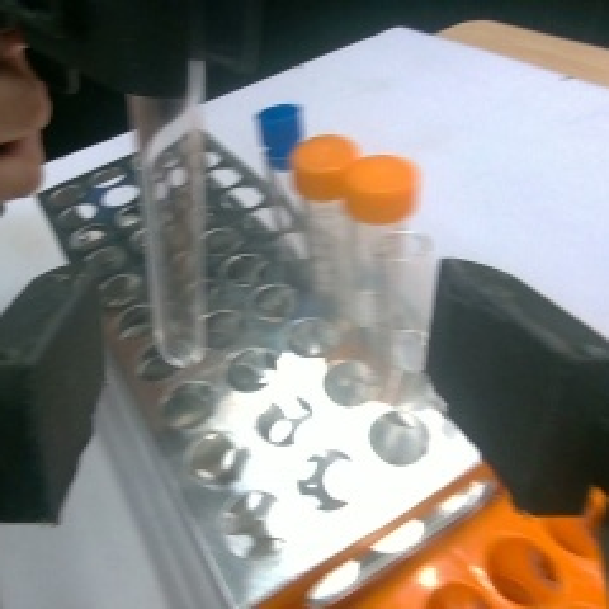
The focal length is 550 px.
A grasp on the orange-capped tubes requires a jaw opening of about twenty millimetres.
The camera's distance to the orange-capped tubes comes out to one hundred fifty-six millimetres.
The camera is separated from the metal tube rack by one hundred sixty-seven millimetres.
